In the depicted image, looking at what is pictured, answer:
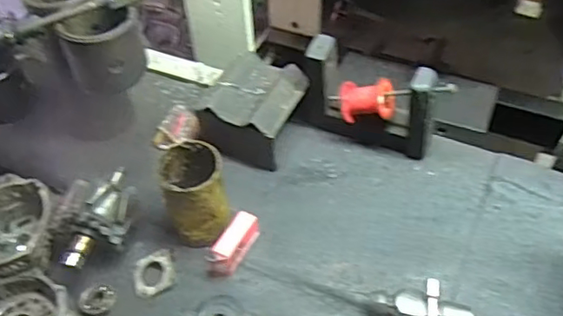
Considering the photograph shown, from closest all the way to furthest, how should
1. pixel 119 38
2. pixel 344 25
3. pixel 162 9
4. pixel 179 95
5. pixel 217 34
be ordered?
1. pixel 119 38
2. pixel 179 95
3. pixel 217 34
4. pixel 344 25
5. pixel 162 9

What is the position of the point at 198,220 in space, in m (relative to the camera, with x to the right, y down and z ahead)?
(-0.096, 0.073, 0.676)

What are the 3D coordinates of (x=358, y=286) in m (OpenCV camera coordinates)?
(0.089, 0.148, 0.676)

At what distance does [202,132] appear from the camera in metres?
0.812

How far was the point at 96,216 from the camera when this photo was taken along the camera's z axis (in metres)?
0.670

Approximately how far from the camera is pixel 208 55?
1.078m

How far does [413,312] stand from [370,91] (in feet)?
0.917

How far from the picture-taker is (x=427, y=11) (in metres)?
2.396

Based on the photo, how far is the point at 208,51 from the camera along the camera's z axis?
107.6 centimetres

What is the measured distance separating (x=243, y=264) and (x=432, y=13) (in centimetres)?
195.4

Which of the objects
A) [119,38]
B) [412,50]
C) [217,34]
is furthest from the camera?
[412,50]

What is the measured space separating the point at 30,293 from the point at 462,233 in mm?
526

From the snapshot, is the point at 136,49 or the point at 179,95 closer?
the point at 136,49

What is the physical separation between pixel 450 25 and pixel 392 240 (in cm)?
185.6

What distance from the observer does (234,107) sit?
767 millimetres

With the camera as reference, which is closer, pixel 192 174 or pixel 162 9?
pixel 192 174

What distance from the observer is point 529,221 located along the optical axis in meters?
0.734

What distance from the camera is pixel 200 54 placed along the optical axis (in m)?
1.087

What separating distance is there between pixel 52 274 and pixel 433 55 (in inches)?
39.26

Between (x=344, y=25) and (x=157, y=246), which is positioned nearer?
(x=157, y=246)

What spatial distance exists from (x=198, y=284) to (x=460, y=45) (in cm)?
192.3

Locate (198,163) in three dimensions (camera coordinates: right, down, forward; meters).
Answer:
(-0.099, 0.007, 0.700)

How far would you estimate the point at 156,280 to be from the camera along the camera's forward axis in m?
0.694
